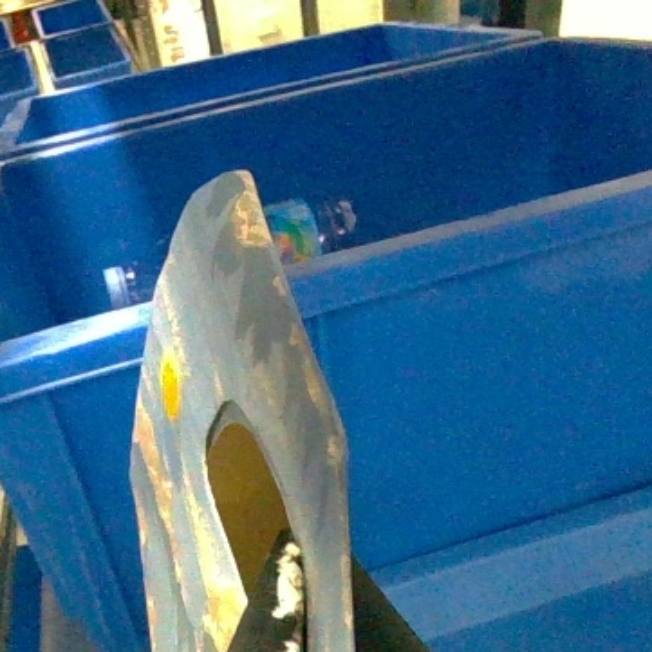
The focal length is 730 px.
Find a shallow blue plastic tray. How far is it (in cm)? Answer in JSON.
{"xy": [190, 87], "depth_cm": 83.6}
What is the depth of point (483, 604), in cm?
33.8
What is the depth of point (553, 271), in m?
0.277
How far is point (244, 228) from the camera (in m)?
0.105
